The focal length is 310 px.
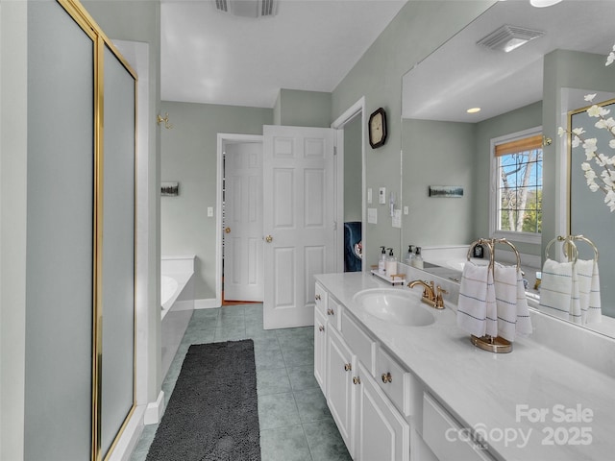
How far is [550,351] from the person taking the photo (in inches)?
38.5

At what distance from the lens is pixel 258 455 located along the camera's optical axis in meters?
1.51

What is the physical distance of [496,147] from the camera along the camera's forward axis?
1297 mm

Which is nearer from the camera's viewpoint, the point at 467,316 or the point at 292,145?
the point at 467,316

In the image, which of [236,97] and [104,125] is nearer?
[104,125]

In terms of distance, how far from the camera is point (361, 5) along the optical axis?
1.90 meters

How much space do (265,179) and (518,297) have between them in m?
2.49

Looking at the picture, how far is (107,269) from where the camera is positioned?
134 cm

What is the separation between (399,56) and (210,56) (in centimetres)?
154

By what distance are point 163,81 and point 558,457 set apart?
367 cm

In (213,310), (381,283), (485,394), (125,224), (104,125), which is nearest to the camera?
(485,394)

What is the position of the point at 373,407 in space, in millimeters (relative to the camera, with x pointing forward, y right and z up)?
(1139, 244, -657)

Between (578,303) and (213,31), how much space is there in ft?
8.38

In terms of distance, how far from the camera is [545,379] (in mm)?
809

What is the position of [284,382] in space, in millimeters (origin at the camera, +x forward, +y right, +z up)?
(2160, -159, -1071)

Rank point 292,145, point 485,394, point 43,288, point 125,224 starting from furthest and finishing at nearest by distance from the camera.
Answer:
1. point 292,145
2. point 125,224
3. point 43,288
4. point 485,394

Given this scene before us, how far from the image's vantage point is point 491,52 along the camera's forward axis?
1285 millimetres

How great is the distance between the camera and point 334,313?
163 cm

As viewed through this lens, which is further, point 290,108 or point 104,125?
point 290,108

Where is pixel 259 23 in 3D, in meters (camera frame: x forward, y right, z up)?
(2.09, -0.32, 1.41)

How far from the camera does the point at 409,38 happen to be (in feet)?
6.02

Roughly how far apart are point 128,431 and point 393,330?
1452 millimetres

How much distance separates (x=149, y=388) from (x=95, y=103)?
1515mm
